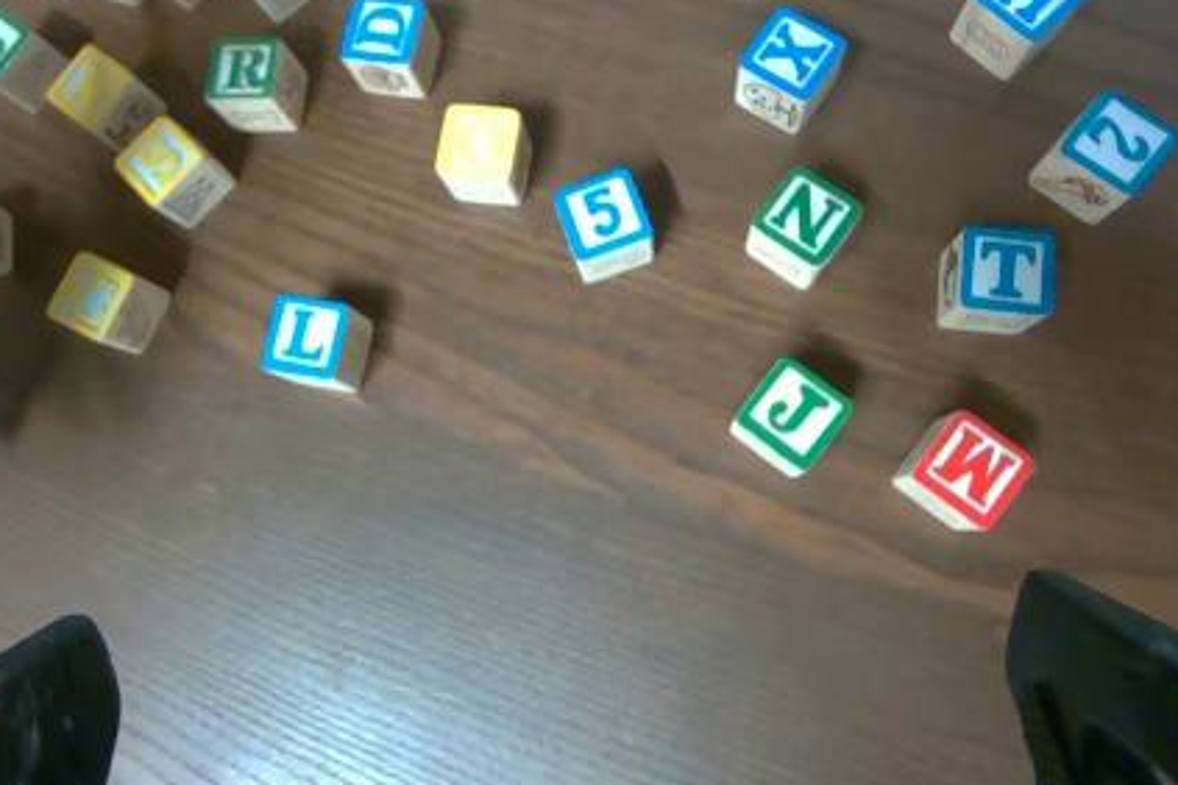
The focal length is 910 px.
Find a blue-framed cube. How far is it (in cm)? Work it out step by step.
Pixel: (795, 57)
Endpoints: (761, 118), (815, 21)
Apparent size = √((815 − 761)² + (118 − 21)²) = 111 px
Physical size ≈ 4.1 cm
Depth = focal length × physical size / apparent size = 910 × 4.1 / 111 = 33.6 cm
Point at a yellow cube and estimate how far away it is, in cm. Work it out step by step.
Pixel: (483, 143)
Endpoints: (478, 203), (489, 106)
Apparent size = √((489 − 478)² + (203 − 106)²) = 98 px
Physical size ≈ 3.9 cm
Depth = focal length × physical size / apparent size = 910 × 3.9 / 98 = 36.2 cm
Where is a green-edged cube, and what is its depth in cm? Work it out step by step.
Pixel: (795, 416)
Endpoints: (764, 455), (820, 379)
Apparent size = √((820 − 764)² + (455 − 379)²) = 94 px
Physical size ≈ 3.3 cm
Depth = focal length × physical size / apparent size = 910 × 3.3 / 94 = 31.9 cm
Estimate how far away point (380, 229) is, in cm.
38.5
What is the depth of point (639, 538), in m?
0.343
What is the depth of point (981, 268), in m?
0.314
